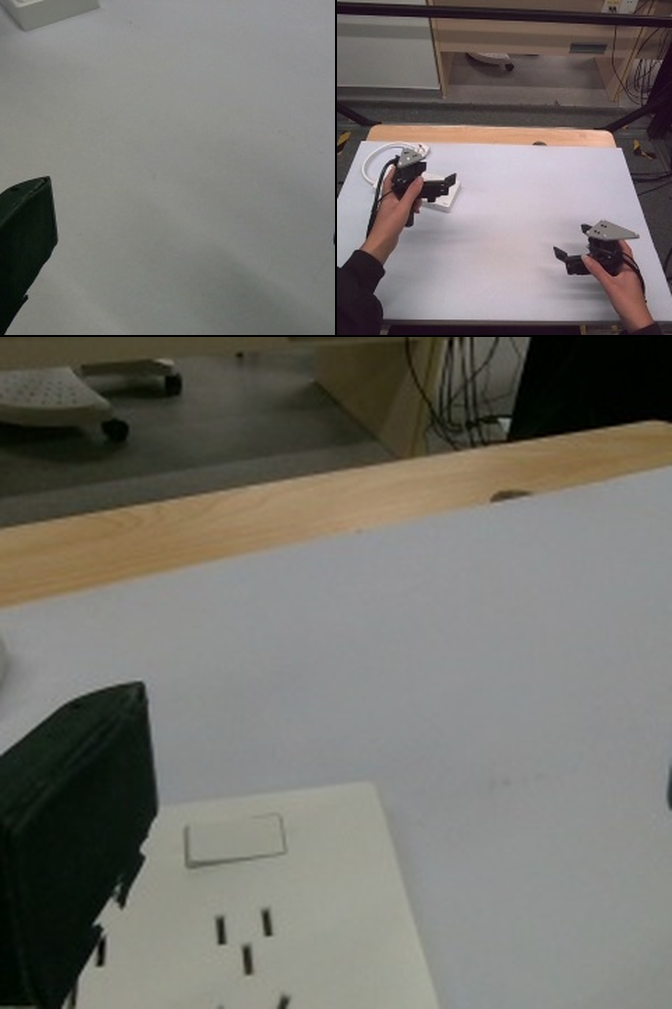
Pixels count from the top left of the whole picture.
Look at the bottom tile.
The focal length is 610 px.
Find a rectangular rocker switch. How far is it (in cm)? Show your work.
Pixel: (234, 839)
Edge pixels: (186, 846), (283, 833)
Size in the image = √((283 - 186)² + (846 - 833)²) = 98 px
Actual size ≈ 2.9 cm
Depth = focal length × actual size / size in the image = 610 × 2.9 / 98 = 18.1 cm
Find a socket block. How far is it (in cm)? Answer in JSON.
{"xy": [295, 926], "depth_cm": 17.0}
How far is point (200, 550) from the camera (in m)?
0.357
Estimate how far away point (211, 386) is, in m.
1.927
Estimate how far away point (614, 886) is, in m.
0.217
